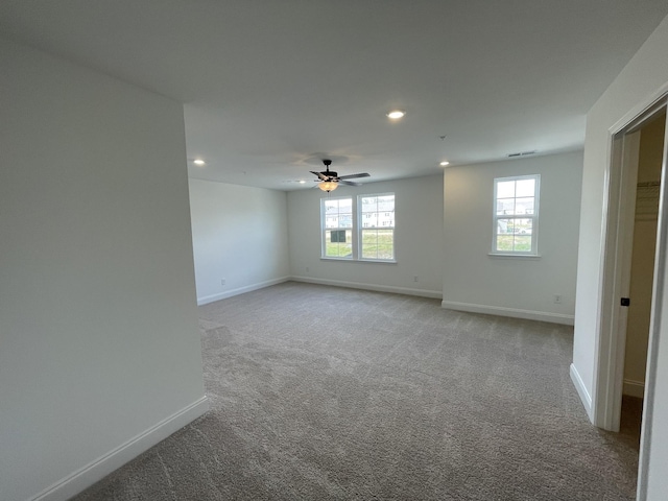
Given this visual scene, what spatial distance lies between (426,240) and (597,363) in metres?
3.84

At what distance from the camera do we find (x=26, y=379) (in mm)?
1463

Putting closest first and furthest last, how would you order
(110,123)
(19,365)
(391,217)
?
(19,365) < (110,123) < (391,217)

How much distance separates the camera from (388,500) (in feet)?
5.08

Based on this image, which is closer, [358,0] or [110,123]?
[358,0]

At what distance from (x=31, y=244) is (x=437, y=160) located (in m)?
4.40

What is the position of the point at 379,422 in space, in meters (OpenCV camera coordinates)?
(0.35, 1.34, 2.17)

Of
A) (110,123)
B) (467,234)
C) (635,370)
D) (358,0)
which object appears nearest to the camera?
(358,0)

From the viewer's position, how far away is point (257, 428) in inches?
83.9

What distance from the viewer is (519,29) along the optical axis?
1.37m

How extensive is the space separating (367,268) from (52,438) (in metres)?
5.56

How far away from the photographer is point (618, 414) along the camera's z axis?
6.61ft

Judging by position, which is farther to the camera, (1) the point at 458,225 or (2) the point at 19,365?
(1) the point at 458,225

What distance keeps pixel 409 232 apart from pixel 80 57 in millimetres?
5360

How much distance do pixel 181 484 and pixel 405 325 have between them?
326 cm

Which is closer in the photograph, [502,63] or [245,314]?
[502,63]

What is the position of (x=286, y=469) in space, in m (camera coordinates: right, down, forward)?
(-0.30, 1.39, 1.77)

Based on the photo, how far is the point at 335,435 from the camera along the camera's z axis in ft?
6.68

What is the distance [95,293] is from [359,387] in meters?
2.20

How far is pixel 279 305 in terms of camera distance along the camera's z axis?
214 inches

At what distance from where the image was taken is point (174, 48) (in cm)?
147

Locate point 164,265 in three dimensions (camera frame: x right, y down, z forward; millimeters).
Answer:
(-1253, 112, 2061)

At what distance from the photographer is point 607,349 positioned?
2018 mm
